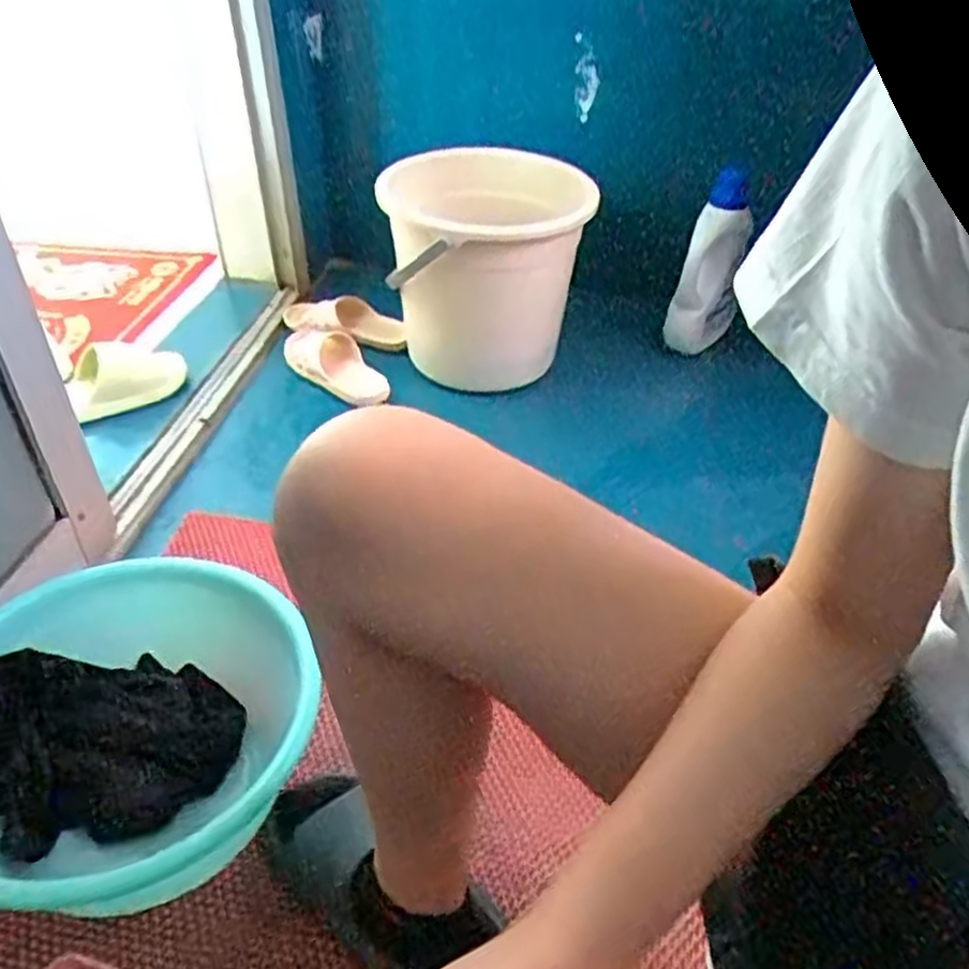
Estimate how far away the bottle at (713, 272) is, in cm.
133.6
